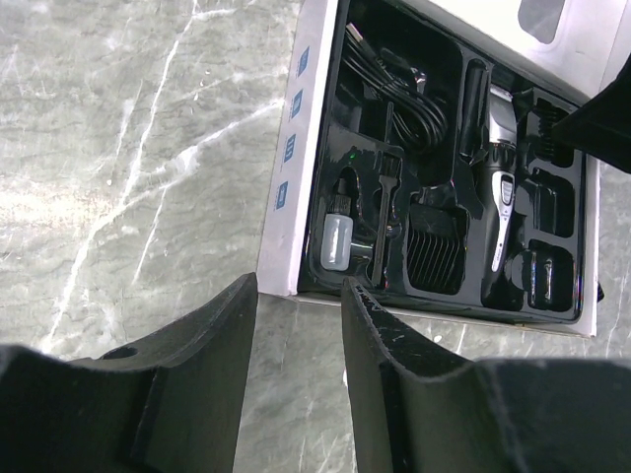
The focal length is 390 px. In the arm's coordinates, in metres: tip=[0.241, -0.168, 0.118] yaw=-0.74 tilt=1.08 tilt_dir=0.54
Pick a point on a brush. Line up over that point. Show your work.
Brush: at (384, 226)
Going straight down, the gripper lands at: (225, 285)
Gap right in the image ≈ 0.082 m
Gap up in the image ≈ 0.037 m
Image right, in the arm's axes = (cos(yaw), sin(yaw)) = (cos(-0.74), sin(-0.74)) = (0.738, -0.674)
Image up, in the arm's axes = (-sin(yaw), cos(yaw)) = (0.674, 0.738)
Move = gap right × image right + gap up × image up = 0.082 × (0.738, -0.674) + 0.037 × (0.674, 0.738) = (0.085, -0.028) m
Goal = tip + move = (0.241, -0.168) + (0.085, -0.028) = (0.326, -0.196) m
Length of the move = √(0.085² + (-0.028)²) = 0.089 m
Lined up before the move (within 0.02 m)? 0.089 ≥ 0.02, so no
